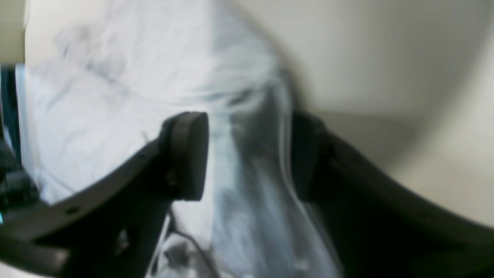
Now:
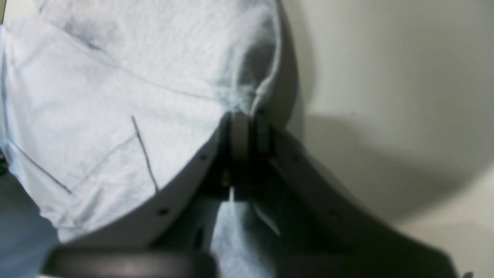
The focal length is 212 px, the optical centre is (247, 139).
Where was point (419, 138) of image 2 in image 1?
[359, 124]
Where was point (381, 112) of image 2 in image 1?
[328, 107]
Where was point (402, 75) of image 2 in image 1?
[337, 76]
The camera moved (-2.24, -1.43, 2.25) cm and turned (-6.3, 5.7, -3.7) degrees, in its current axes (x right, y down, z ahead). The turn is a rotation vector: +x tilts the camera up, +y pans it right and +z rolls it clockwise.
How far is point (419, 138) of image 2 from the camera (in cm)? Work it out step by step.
Match in image 1: (359, 124)
Lens distortion: small
Corrected for the turn = (359, 124) rotated by (6.3, -5.7, 3.7) degrees = (336, 108)
Shift in x = 336 - 419 = -83 px
Pixels from centre = 336 - 247 = 89 px
Depth = (focal length × move right - pixels from centre × move ahead) / shift = (212 × (-2.24) - 89 × 2.25) / (-83) = (-474.88 - 200.25) / (-83) = -675.13 / (-83) = 8.1 cm
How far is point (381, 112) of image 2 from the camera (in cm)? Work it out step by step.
Match in image 1: (328, 107)
Lens distortion: small
Corrected for the turn = (328, 107) rotated by (6.3, -5.7, 3.7) degrees = (309, 89)
Shift in x = 309 - 381 = -72 px
Pixels from centre = 309 - 247 = 62 px
Depth = (focal length × move right - pixels from centre × move ahead) / shift = (212 × (-2.24) - 62 × 2.25) / (-72) = (-474.88 - 139.5) / (-72) = -614.38 / (-72) = 8.5 cm
